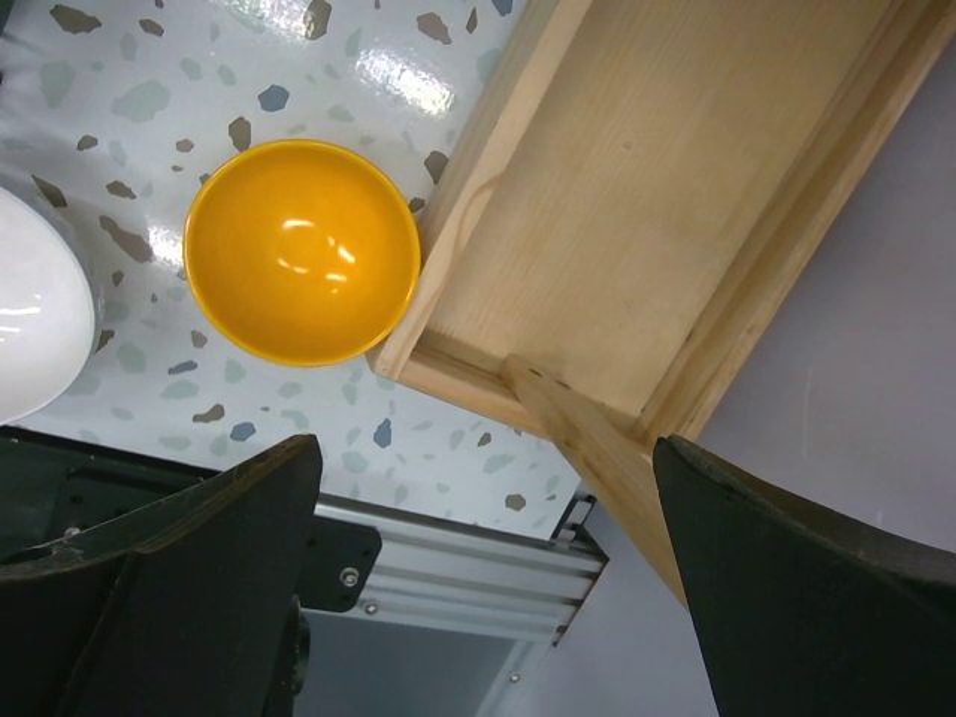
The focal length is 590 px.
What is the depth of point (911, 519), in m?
0.313
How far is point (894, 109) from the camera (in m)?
0.369
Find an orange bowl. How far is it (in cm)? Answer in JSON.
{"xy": [302, 251], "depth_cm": 31.6}
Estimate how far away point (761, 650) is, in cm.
8.9
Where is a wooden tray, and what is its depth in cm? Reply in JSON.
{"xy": [672, 196], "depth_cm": 39.5}
